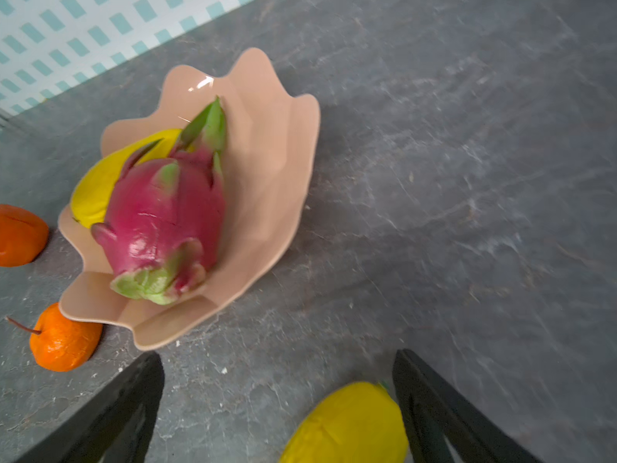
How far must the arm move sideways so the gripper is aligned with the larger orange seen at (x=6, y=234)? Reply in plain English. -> Around 13.2 inches left.
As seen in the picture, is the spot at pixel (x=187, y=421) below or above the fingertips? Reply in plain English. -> The spot at pixel (x=187, y=421) appears below the fingertips in the picture.
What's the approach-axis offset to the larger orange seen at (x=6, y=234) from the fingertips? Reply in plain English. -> Approx. 8.7 inches.
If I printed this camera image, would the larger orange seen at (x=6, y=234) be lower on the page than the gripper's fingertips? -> No.
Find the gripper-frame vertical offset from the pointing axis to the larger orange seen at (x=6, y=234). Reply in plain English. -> It's 2.8 inches down in the gripper's frame.
